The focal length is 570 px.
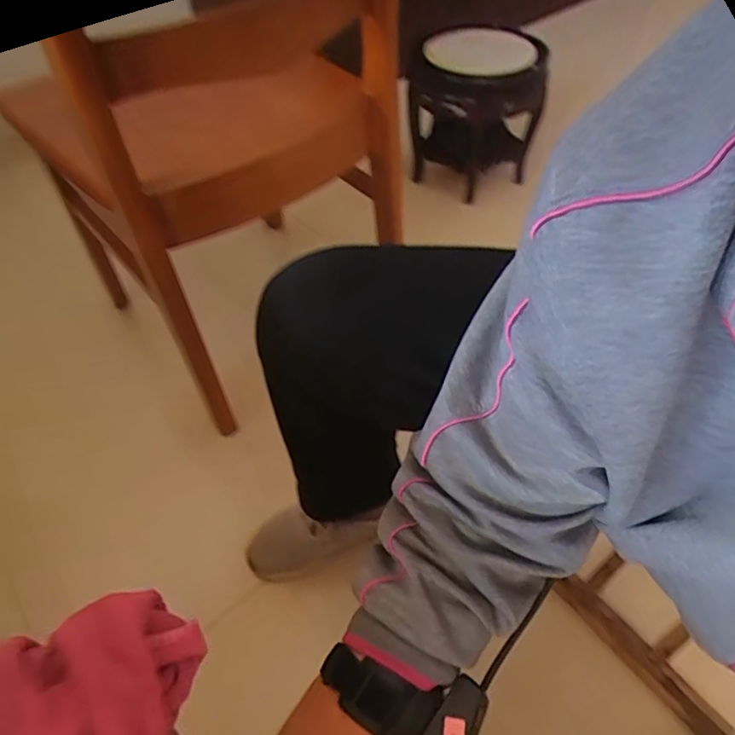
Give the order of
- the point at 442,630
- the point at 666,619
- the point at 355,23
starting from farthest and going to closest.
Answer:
the point at 355,23, the point at 666,619, the point at 442,630

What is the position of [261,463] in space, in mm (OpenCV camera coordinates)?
(-275, 248, 1464)

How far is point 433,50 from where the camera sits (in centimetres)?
139.2

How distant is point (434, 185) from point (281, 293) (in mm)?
1066

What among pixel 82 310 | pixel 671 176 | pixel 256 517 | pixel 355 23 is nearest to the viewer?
pixel 671 176

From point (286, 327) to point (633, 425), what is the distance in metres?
0.354

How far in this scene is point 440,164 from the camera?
4.715 feet

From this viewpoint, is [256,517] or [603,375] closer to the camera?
[603,375]

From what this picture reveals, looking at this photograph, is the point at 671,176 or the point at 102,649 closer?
the point at 671,176

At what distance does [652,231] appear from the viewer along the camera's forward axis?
0.197m

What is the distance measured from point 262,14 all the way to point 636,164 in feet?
1.689

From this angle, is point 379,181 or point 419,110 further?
point 419,110

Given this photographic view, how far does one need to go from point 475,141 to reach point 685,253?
4.227 feet

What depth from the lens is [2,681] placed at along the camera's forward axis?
0.221 m

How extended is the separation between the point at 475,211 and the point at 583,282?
1.303 metres

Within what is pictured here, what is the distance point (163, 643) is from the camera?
26.8 cm

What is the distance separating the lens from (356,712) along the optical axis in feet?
1.120

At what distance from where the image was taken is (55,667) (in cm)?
24.1

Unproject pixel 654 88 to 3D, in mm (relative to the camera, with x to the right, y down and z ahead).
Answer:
(101, -98, 199)

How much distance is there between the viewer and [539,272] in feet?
0.725

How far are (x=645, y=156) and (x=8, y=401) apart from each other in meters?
1.430

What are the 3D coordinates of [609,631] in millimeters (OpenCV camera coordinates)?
(302, 330, 707)

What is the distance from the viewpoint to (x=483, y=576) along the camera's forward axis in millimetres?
349
